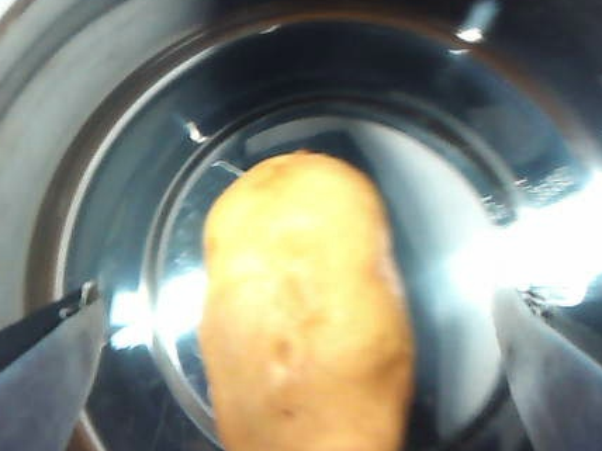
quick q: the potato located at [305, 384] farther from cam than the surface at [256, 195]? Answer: No
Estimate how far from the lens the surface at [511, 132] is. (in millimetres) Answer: 219
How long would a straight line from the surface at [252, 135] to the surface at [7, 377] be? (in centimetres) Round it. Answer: 18
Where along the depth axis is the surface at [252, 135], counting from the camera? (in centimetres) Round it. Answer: 24
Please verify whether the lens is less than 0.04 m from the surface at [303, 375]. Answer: No
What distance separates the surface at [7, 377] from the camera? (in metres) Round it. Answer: 0.08
